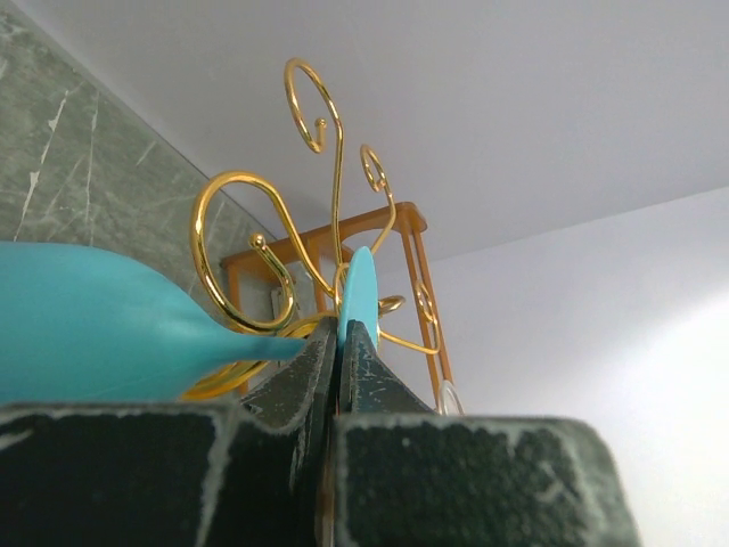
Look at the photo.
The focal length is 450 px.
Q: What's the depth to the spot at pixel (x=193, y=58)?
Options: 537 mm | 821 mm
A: 537 mm
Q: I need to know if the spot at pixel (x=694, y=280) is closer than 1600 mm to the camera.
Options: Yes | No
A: Yes
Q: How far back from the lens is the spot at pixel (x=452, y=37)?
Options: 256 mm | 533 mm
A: 533 mm
